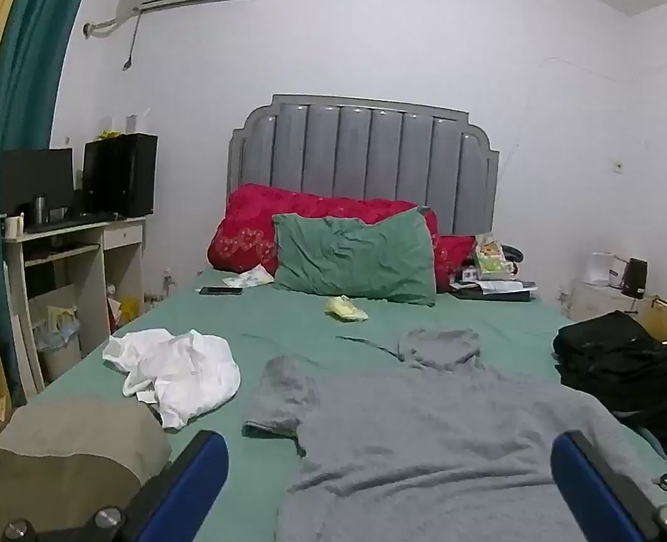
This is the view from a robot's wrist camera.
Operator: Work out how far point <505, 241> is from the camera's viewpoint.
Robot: about 2.22 m
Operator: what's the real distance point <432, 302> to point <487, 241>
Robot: about 0.53 m
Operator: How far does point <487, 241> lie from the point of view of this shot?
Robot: about 1.70 m
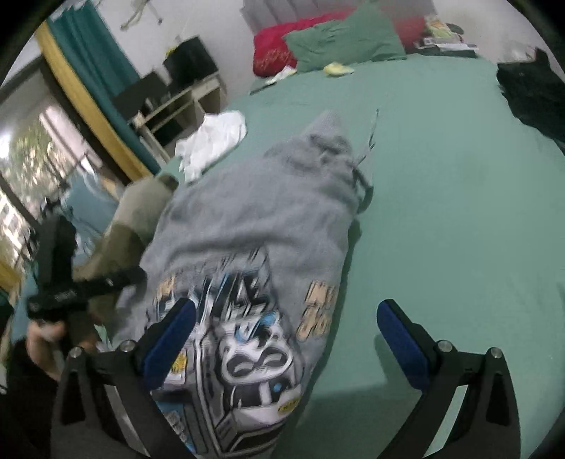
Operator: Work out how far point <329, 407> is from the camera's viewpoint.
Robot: about 0.15 m
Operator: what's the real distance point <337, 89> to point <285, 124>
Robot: about 0.26 m
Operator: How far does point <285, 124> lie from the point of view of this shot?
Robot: about 0.55 m
